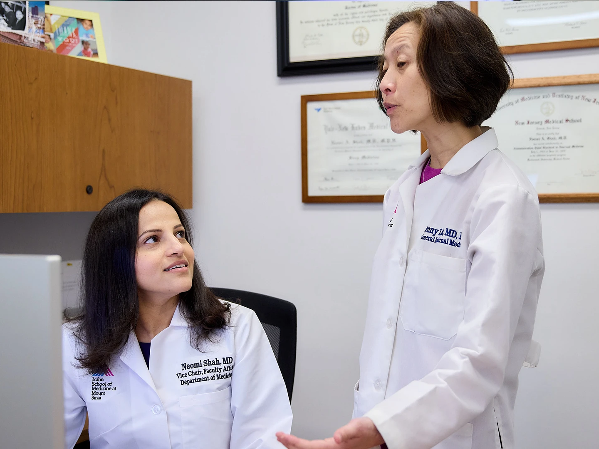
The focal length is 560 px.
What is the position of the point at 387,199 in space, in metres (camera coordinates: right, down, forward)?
(0.22, -0.06, 1.43)

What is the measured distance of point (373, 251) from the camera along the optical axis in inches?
86.9

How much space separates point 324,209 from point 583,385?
1.13 metres

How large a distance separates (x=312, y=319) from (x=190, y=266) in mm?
983

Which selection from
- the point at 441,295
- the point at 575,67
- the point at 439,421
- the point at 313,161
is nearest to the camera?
the point at 439,421

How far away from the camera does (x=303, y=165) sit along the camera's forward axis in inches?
90.7

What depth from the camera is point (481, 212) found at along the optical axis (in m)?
1.08

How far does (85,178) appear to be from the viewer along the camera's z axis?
2.01 metres

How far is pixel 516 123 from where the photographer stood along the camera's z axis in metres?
1.98

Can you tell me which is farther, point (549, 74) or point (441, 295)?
point (549, 74)

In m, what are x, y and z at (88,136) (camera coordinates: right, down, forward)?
(-0.75, -0.31, 2.01)

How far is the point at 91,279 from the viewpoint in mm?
1429

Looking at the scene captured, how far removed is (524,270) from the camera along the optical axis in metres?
1.06

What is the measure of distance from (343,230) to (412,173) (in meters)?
0.90

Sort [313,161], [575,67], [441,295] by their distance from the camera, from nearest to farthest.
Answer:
[441,295] < [575,67] < [313,161]

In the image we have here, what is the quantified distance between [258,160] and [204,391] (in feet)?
4.08

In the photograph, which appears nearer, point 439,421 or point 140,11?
point 439,421

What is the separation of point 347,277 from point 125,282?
106cm

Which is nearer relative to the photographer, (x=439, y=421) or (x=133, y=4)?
(x=439, y=421)

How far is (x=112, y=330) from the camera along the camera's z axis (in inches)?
53.3

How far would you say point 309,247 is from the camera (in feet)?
7.61

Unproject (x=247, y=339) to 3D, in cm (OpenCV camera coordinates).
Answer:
(-13, 29, 144)

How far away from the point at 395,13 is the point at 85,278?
147cm
